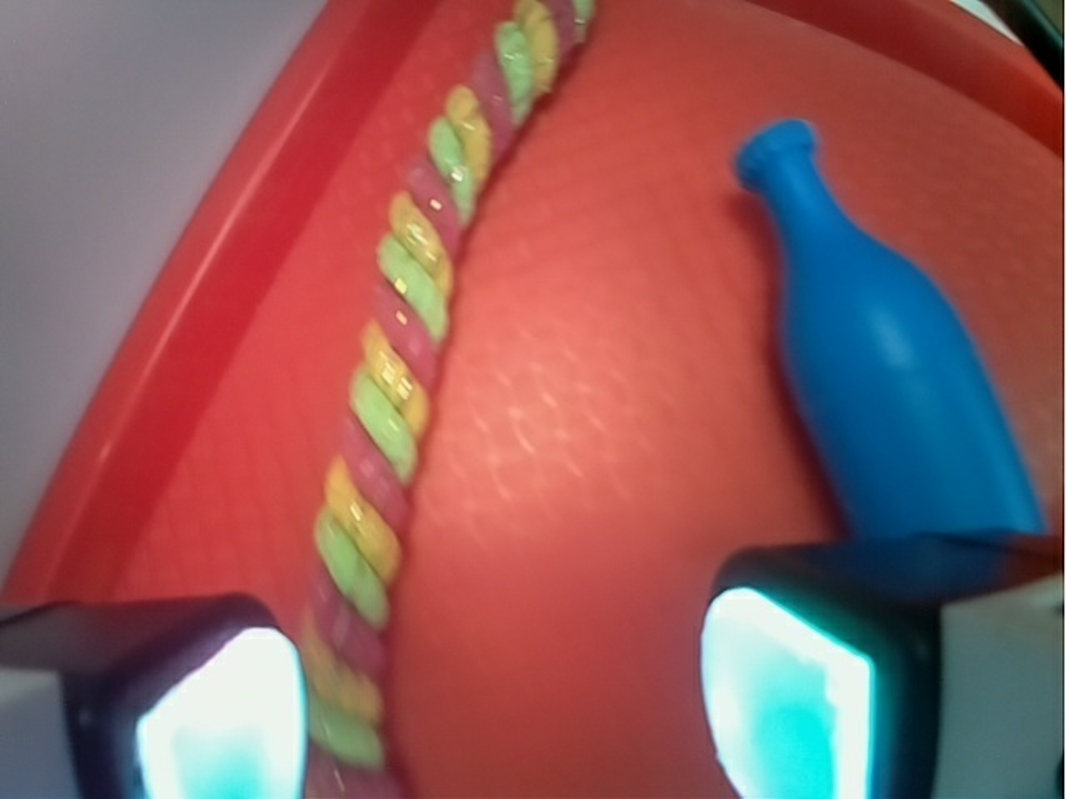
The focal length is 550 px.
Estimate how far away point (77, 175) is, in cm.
11.3
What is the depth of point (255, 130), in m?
0.134
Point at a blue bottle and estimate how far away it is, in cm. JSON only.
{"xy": [901, 411], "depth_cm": 9.3}
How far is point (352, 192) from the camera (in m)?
0.139
